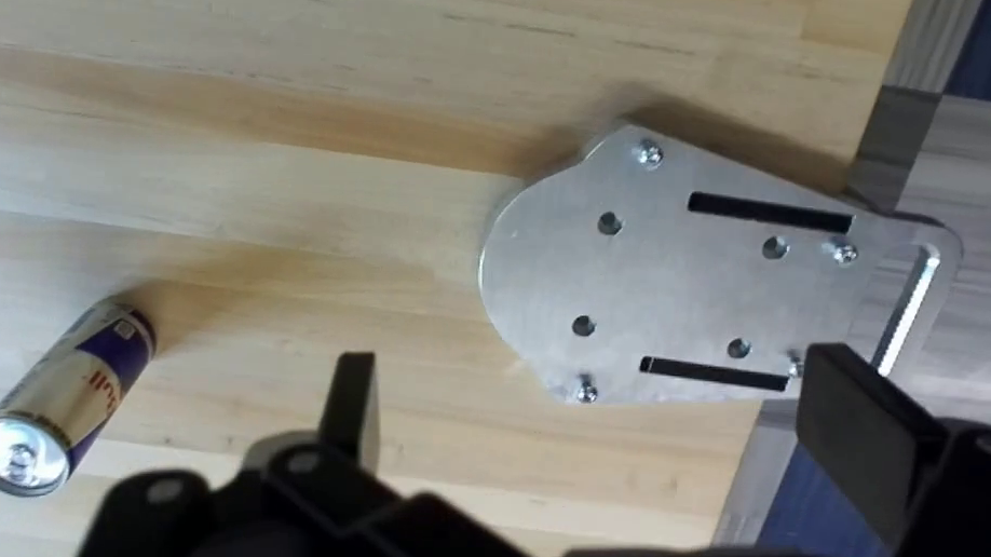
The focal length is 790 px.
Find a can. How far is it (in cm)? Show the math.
Location: (37, 433)
Endpoints: (33, 367), (100, 431)
Apparent size = sqrt((100 - 33)^2 + (431 - 367)^2) = 93 px
Physical size: about 5.2 cm
Depth = focal length * physical size / apparent size = 790 * 5.2 / 93 = 44.2 cm
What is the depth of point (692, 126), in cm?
46.0
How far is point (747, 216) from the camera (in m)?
0.462
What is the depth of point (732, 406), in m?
0.540
